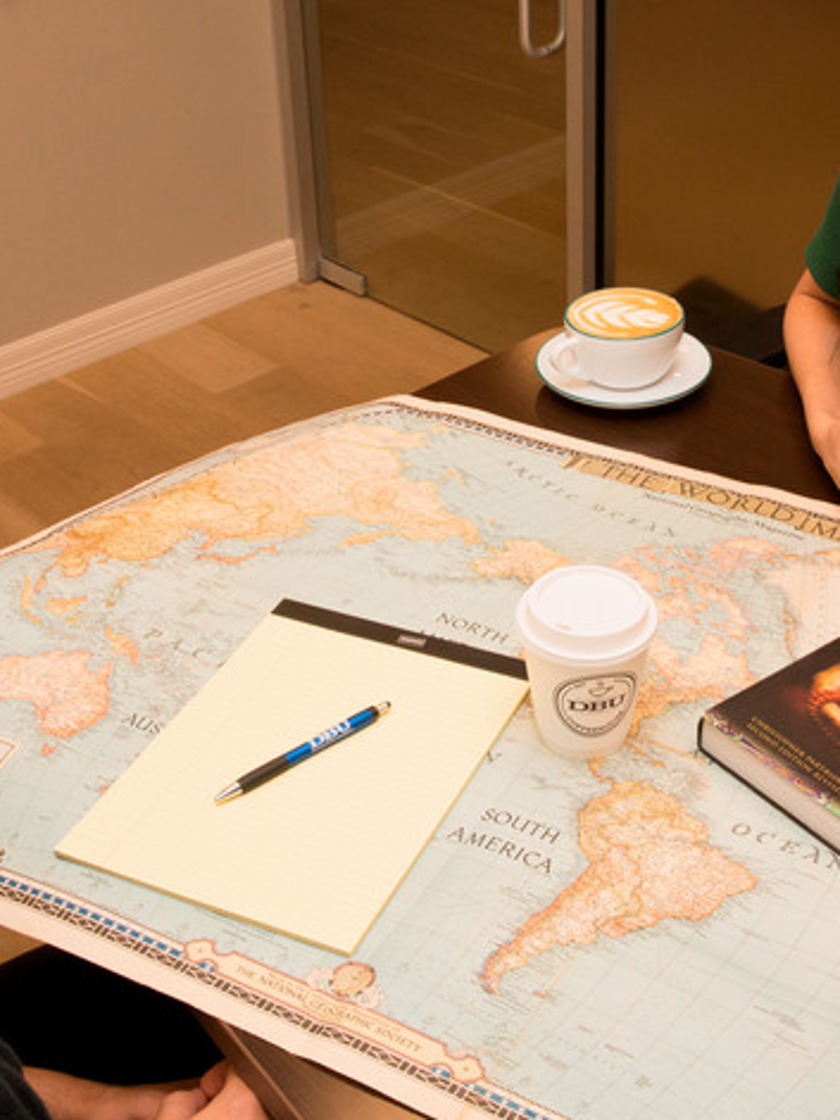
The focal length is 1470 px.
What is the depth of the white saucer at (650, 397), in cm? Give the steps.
Edge pixels: (537, 371), (711, 372)
Real size across the view ≈ 17.6 cm
Size in pixels = √((711 - 537)² + (372 - 371)²) = 174 px
Depth = focal length · real size / size in pixels = 1470 · 17.6 / 174 = 148.7 cm
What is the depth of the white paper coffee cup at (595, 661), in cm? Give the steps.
Edge pixels: (586, 565), (586, 758)
Real size across the view ≈ 13.3 cm
Size in pixels = 758 - 565 = 193 px
Depth = focal length · real size / size in pixels = 1470 · 13.3 / 193 = 101.3 cm
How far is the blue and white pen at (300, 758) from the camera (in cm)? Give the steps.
Edge pixels: (213, 801), (390, 703)
Real size across the view ≈ 14.5 cm
Size in pixels = √((390 - 213)² + (801 - 703)²) = 202 px
Depth = focal length · real size / size in pixels = 1470 · 14.5 / 202 = 105.5 cm
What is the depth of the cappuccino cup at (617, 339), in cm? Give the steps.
Edge pixels: (565, 330), (684, 330)
Real size across the view ≈ 11.8 cm
Size in pixels = 684 - 565 = 119 px
Depth = focal length · real size / size in pixels = 1470 · 11.8 / 119 = 145.8 cm
